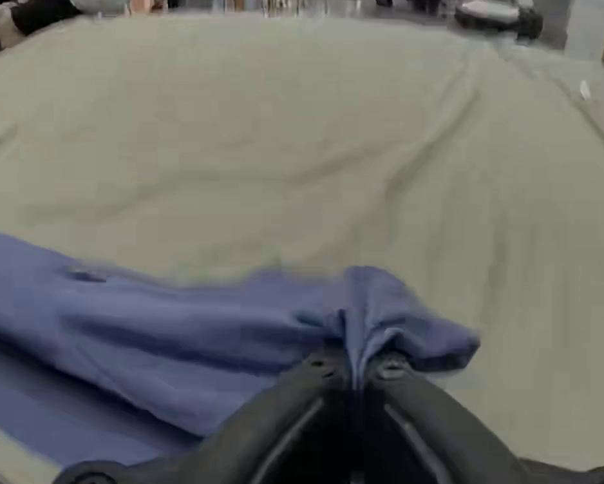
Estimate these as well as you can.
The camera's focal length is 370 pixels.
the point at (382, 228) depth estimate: 0.32 m.
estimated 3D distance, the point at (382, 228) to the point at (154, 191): 0.23 m.
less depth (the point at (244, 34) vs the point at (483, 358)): The point at (483, 358).
